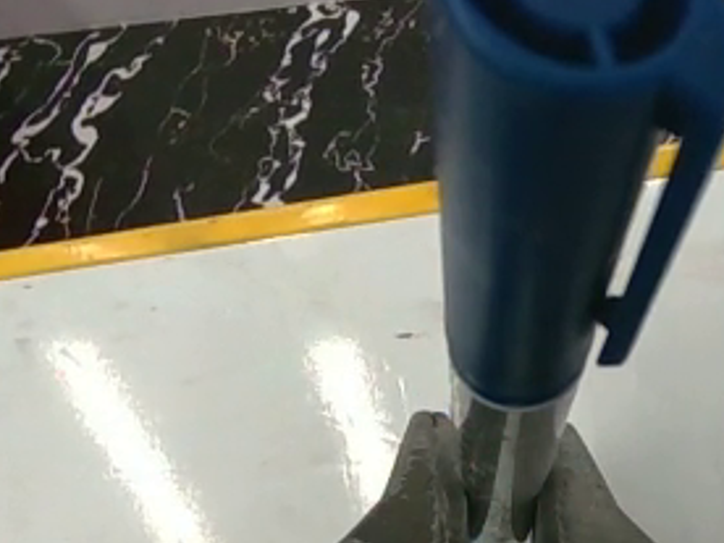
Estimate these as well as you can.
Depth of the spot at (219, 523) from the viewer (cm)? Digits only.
20.8

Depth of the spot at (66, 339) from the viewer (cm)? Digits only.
22.0

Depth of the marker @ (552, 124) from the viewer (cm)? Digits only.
5.0

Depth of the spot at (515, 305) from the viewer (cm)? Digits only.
6.9

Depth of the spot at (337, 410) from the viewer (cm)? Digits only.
19.9

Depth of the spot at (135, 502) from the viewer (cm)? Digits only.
21.5

